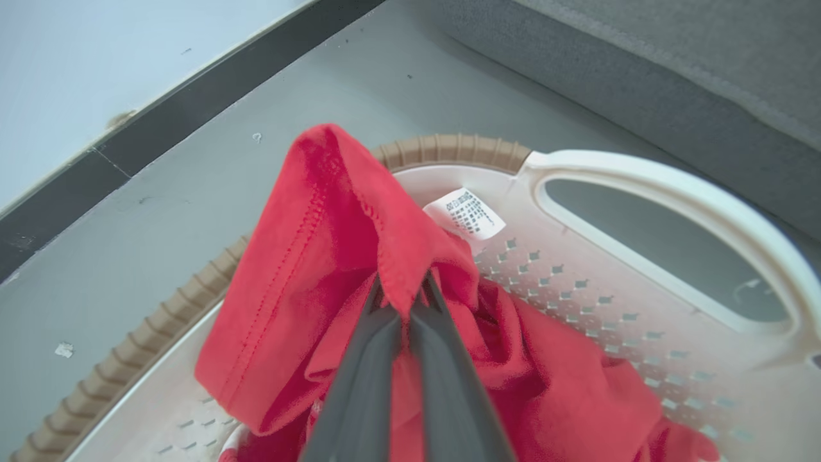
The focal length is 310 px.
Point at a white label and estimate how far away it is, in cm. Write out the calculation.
Position in the image: (465, 213)
Endpoints: (442, 196), (488, 239)
Size in the image = sqrt((488 - 442)^2 + (239 - 196)^2) = 63 px
Actual size ≈ 3.1 cm
Distance from the camera = focal length * actual size / size in the image = 310 * 3.1 / 63 = 15.3 cm
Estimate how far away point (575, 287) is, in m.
0.147
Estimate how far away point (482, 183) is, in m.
0.134
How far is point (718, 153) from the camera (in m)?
0.222
